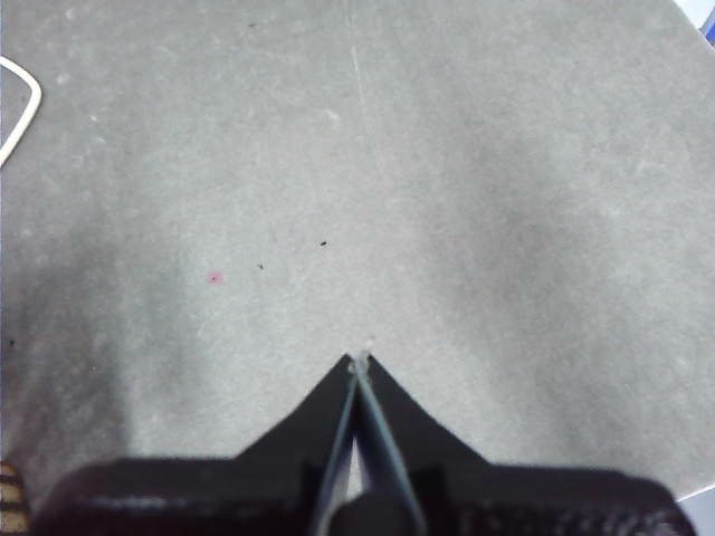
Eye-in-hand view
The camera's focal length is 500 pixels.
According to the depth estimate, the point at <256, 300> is 384 mm from the camera.
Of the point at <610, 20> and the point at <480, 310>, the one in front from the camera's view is the point at <480, 310>.
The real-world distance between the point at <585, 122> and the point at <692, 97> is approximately 93 mm.
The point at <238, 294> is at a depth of 387 mm.
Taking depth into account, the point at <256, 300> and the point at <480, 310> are 169 mm apart.
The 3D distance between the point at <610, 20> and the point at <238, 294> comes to 411 mm.
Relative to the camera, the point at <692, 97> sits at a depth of 425 mm.
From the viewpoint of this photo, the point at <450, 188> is 409 mm away.
